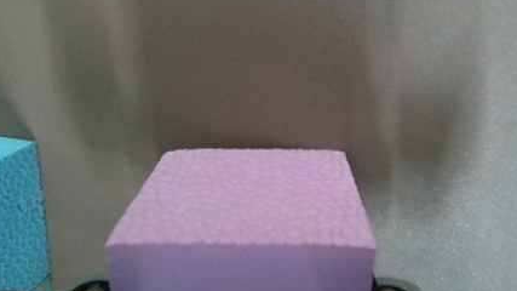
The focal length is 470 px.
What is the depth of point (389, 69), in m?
0.147
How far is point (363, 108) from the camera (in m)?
0.151
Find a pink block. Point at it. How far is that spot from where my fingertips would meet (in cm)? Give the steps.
Where the fingertips would meet: at (252, 266), depth ≈ 16.4 cm
Pink block: at (242, 250), depth ≈ 10.2 cm
Forward = object depth - fingertip depth = 10.2 - 16.4 = -6.2 cm
Right of the fingertips ≈ 0.2 cm
Down from the fingertips ≈ -2.7 cm
Straight-line distance = √(forward² + right² + down²) = √((-6.2)² + 0.2² + (-2.7)²) = 6.8 cm
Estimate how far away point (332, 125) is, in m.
0.154
